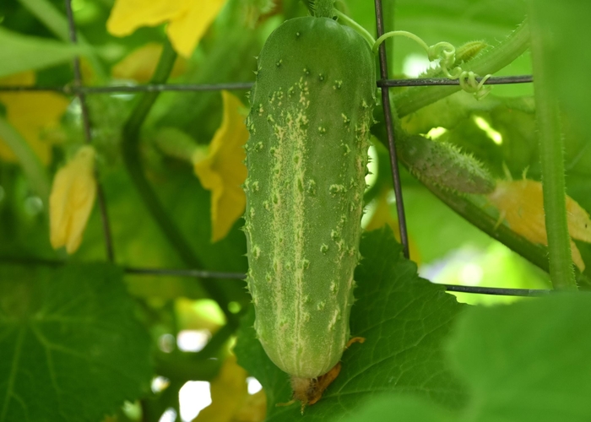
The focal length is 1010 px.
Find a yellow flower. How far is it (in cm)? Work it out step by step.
Location: (225, 169)
Edge pixels: (218, 240), (230, 94)
Span in pixels = sqrt((230 - 218)**2 + (240 - 94)**2) = 146 px
Actual span ~ 5.9 cm
Depth = focal length * actual span / span in pixels = 1010 * 5.9 / 146 = 40.8 cm
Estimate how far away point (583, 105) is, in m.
0.243
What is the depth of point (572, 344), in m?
0.251
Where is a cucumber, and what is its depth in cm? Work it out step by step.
Location: (306, 189)
Edge pixels: (294, 384), (314, 17)
Span in pixels = sqrt((314 - 294)**2 + (384 - 17)**2) = 368 px
Actual span ~ 11.6 cm
Depth = focal length * actual span / span in pixels = 1010 * 11.6 / 368 = 31.8 cm
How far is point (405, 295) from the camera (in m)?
0.356
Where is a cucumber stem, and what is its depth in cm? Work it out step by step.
Location: (551, 166)
Edge pixels: (534, 9), (564, 288)
Span in pixels = sqrt((564 - 534)**2 + (288 - 9)**2) = 281 px
Actual span ~ 8.8 cm
Depth = focal length * actual span / span in pixels = 1010 * 8.8 / 281 = 31.6 cm
